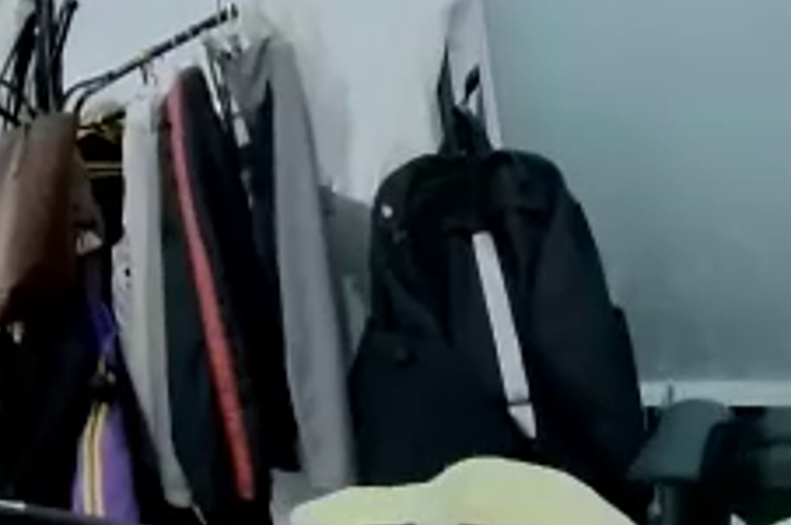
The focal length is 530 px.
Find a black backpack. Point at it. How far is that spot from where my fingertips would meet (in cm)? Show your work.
Where the fingertips would meet: at (412, 504), depth ≈ 10.7 cm
Black backpack: at (474, 222), depth ≈ 67.7 cm
Forward = object depth - fingertip depth = 67.7 - 10.7 = 57.0 cm
Right of the fingertips ≈ 4.5 cm
Down from the fingertips ≈ -9.5 cm
Total distance = sqrt(forward^2 + right^2 + down^2) = sqrt(57.0^2 + 4.5^2 + (-9.5)^2) = 58.0 cm
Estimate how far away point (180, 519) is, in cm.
75.6
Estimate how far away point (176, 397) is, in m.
0.71
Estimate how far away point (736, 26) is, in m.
0.94
